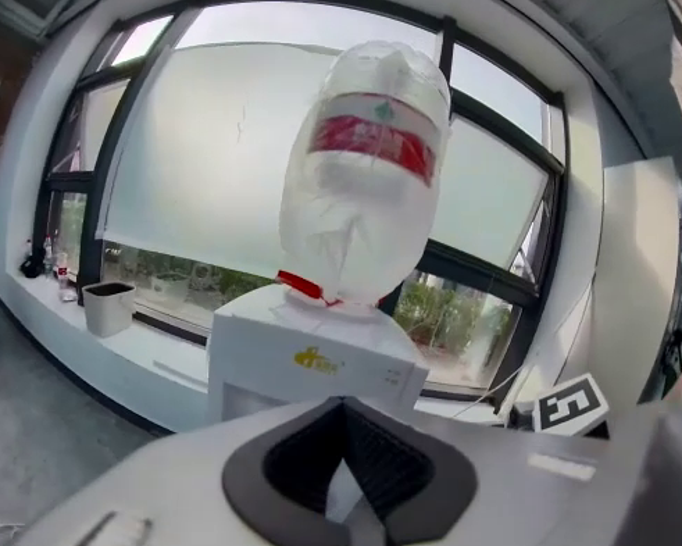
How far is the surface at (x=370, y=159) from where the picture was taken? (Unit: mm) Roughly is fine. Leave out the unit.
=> 259
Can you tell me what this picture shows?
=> A wide-angle view from a gripper shows a white water dispenser topped with a large plastic-covered bottle, standing in front of big dark-framed windows with pale blinds and greenery outside.
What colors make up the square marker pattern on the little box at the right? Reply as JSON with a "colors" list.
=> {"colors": ["black", "white"]}
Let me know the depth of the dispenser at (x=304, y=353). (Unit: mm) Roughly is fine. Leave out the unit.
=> 246
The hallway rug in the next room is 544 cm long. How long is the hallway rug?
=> 544 cm
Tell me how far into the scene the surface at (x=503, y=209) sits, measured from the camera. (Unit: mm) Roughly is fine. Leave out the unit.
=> 1025
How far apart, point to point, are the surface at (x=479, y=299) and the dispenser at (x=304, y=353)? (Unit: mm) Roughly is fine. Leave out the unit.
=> 1153
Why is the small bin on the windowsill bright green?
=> It isn't green; it's whitish.
